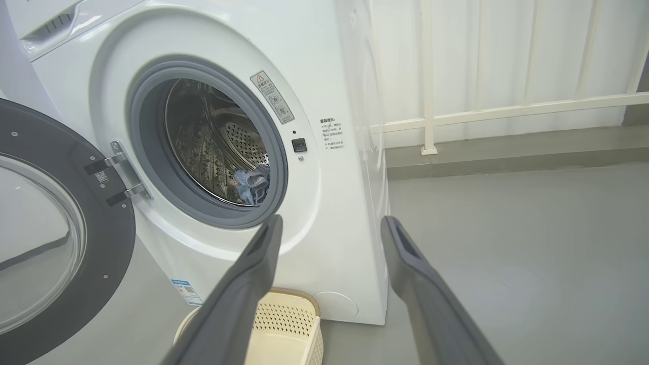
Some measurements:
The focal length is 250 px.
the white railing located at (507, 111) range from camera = 95cm
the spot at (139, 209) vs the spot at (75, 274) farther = the spot at (139, 209)
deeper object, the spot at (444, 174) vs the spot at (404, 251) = the spot at (444, 174)
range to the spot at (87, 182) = 44cm
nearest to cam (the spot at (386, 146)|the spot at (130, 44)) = the spot at (130, 44)
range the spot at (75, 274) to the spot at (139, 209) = 16cm
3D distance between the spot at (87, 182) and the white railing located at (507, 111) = 132cm
